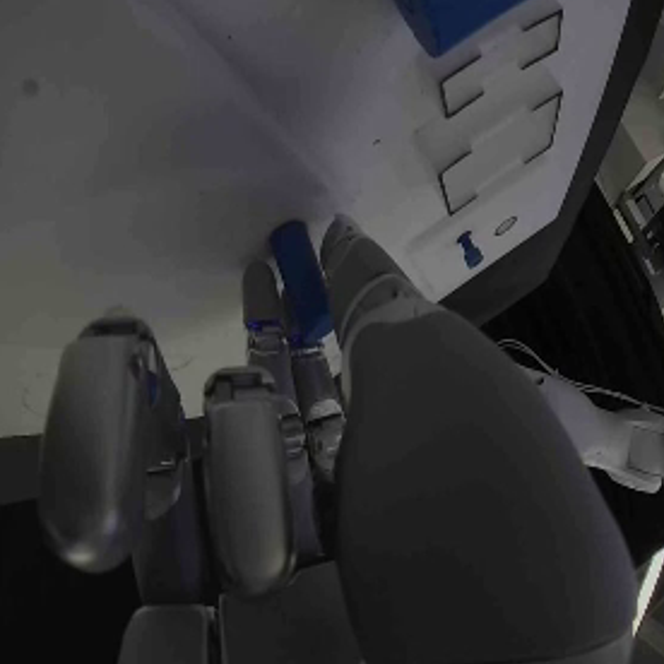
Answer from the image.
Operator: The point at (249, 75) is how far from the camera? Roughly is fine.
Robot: ~8 centimetres.
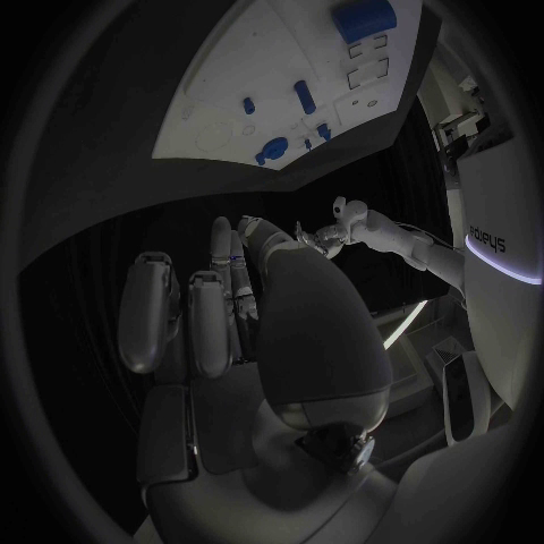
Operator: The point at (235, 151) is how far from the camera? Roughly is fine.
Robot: ~26 centimetres.
